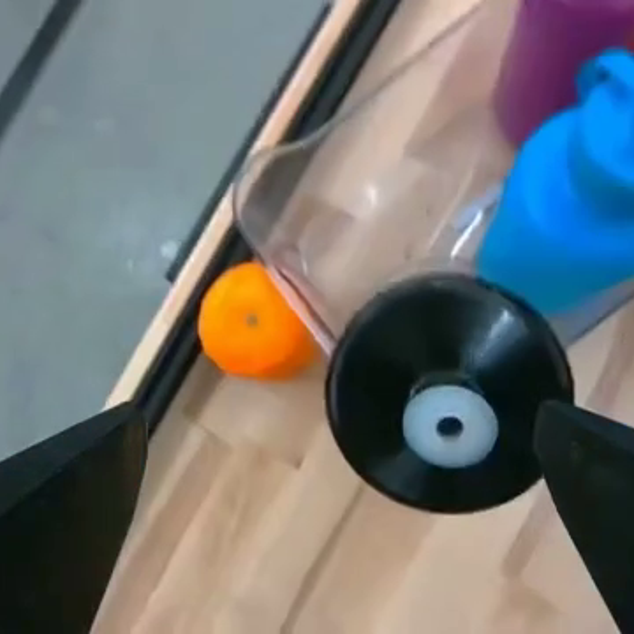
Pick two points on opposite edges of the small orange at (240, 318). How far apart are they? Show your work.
Actual size ≈ 6.9 cm
Edges: (215, 282), (282, 377)
Apparent size = √((282 - 215)² + (377 - 282)²) = 116 px
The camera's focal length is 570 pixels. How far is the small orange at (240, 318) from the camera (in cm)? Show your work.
Depth = focal length · actual size / apparent size = 570 · 6.9 / 116 = 33.9 cm
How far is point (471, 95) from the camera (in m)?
0.380
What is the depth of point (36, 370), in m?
1.385
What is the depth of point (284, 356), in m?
0.330
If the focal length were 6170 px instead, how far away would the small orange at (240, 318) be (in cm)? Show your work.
Depth = focal length · actual size / apparent size = 6170 · 6.9 / 116 = 367.0 cm
